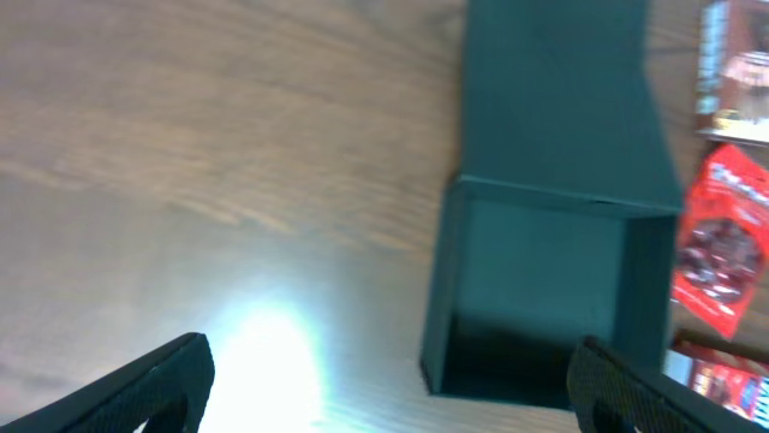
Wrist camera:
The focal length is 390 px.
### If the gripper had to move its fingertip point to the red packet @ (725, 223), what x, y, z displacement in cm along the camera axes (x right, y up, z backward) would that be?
(33.7, 2.8, -28.8)

